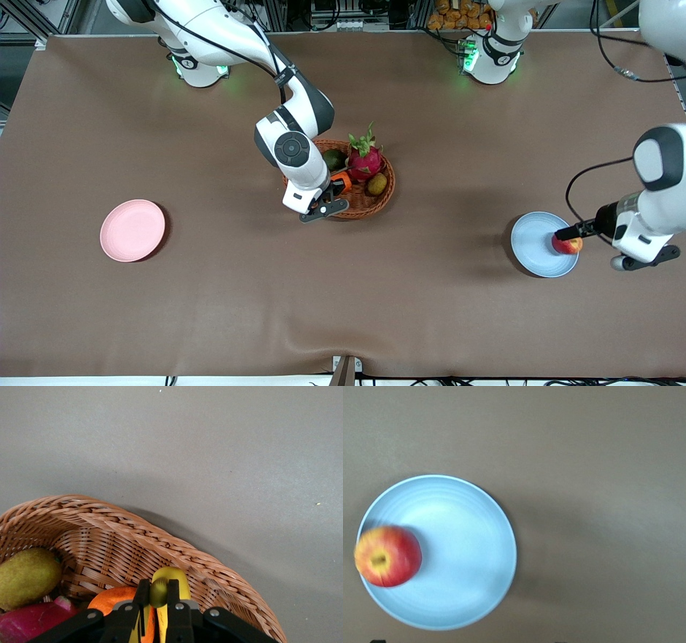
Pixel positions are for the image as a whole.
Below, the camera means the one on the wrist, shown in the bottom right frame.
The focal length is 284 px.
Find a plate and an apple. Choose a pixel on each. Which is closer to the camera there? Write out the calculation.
Plate: pixel (464, 563), depth ~ 37.5 cm
Apple: pixel (387, 556), depth ~ 32.2 cm
Compare the depths: 32.2 < 37.5
Closer to the camera: apple
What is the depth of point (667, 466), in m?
0.361
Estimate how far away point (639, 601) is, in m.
0.404
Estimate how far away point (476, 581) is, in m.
0.381
